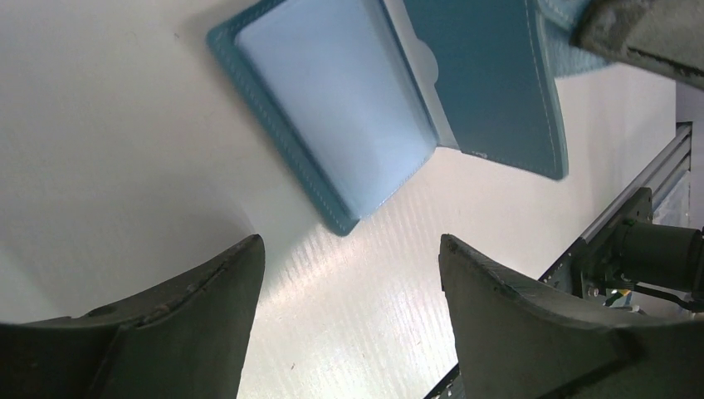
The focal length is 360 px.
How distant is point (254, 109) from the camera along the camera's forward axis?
140 millimetres

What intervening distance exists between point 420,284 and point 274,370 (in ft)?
0.32

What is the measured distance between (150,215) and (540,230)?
0.29 meters

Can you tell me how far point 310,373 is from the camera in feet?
0.58

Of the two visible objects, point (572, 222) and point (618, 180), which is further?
point (618, 180)

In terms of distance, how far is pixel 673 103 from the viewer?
0.49 m

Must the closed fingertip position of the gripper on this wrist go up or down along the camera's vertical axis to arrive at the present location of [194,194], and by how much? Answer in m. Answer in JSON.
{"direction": "up", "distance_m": 0.020}

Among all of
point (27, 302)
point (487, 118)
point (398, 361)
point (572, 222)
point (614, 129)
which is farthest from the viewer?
point (614, 129)

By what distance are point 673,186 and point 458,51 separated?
1.913 feet

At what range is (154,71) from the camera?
0.12 m

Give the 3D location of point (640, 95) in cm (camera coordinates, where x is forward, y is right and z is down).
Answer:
(41.1, 33.4, -12.3)

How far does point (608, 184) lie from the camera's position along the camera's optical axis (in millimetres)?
380

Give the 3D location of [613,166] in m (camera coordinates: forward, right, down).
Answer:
(0.383, 0.282, -0.037)

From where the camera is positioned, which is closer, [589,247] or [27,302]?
[27,302]

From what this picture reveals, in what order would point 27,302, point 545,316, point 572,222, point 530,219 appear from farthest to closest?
point 572,222 → point 530,219 → point 27,302 → point 545,316

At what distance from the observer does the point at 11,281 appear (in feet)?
0.35

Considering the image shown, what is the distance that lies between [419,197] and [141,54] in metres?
0.15

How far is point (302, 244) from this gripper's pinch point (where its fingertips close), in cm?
2.8

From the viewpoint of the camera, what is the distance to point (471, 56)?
0.14 metres

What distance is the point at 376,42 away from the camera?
0.535ft

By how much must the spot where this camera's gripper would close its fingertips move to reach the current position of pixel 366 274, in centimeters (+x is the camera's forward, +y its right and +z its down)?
(4.2, 0.8, 2.2)

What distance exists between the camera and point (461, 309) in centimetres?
11.9

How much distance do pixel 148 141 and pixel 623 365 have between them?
0.466ft

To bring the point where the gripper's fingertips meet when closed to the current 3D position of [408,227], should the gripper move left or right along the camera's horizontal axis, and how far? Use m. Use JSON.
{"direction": "right", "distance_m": 0.033}

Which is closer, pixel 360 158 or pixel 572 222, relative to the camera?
pixel 360 158

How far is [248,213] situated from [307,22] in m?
0.08

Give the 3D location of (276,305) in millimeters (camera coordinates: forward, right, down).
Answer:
(161, -35, 47)
